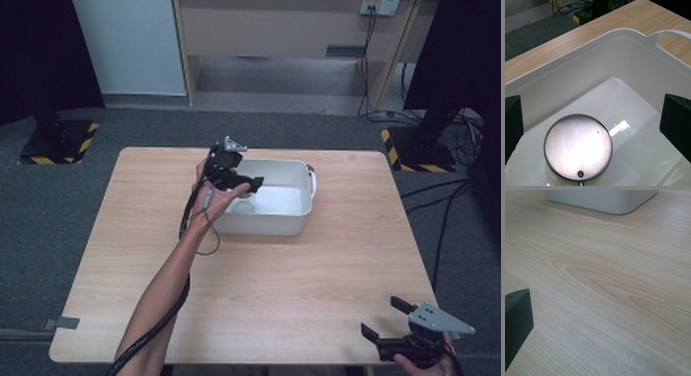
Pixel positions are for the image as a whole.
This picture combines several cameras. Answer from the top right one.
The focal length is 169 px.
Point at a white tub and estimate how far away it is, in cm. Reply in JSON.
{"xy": [649, 49], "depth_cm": 21.9}
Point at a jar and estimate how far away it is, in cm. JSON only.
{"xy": [578, 149], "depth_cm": 12.1}
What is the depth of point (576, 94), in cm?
26.9
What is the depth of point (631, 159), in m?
0.22
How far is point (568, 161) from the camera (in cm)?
11.6
